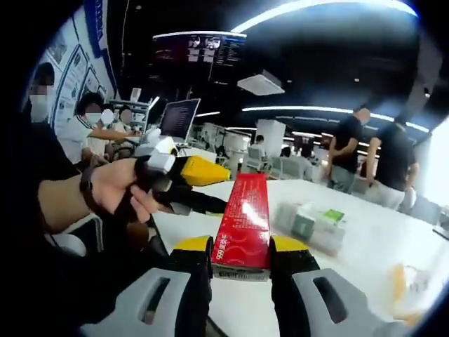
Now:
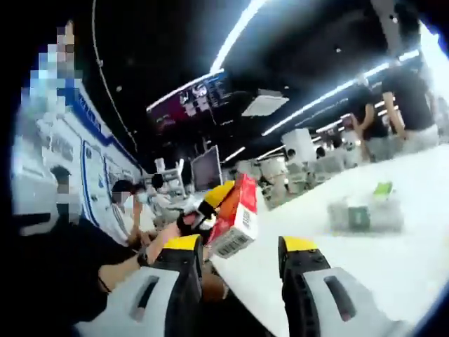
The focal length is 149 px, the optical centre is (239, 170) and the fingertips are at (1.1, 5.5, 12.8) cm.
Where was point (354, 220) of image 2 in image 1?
[297, 228]
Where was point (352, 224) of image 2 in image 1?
[293, 230]
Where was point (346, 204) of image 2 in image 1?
[295, 210]
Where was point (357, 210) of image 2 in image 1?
[303, 221]
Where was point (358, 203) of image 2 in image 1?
[307, 214]
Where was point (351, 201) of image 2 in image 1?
[301, 210]
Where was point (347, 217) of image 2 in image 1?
[292, 222]
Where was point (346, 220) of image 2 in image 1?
[289, 225]
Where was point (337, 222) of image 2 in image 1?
[281, 222]
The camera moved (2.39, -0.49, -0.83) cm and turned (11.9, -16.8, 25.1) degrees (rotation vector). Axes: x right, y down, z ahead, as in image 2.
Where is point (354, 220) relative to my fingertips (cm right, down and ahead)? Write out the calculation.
In image 1: (297, 228)
Lens distortion: too large to triangulate
Depth ≈ 22.7 cm
Right of the camera ≈ 23.7 cm
Down from the camera ≈ 10.2 cm
Offset = (right, down, depth) − fingertips = (23.7, 10.2, 22.7) − (1.1, 5.5, 12.8) = (22.6, 4.7, 9.9) cm
Between the fingers? no
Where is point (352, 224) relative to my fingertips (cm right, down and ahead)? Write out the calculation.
In image 1: (293, 230)
Lens distortion: too large to triangulate
Depth ≈ 23.2 cm
Right of the camera ≈ 23.8 cm
Down from the camera ≈ 11.3 cm
Offset = (right, down, depth) − fingertips = (23.8, 11.3, 23.2) − (1.1, 5.5, 12.8) = (22.7, 5.8, 10.4) cm
Between the fingers? no
